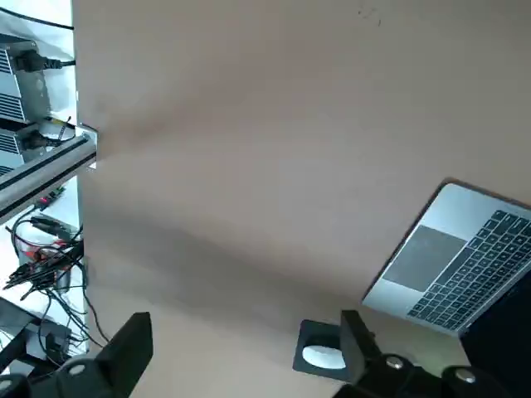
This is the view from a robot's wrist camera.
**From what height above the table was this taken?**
18.7 inches

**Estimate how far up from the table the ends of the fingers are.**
14.8 inches

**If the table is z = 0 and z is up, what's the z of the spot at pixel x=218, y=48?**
0.0 inches

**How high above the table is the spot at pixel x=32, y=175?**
5.5 inches

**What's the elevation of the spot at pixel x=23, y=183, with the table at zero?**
6.3 inches

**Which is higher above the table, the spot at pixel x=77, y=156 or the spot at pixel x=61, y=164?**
the spot at pixel x=61, y=164

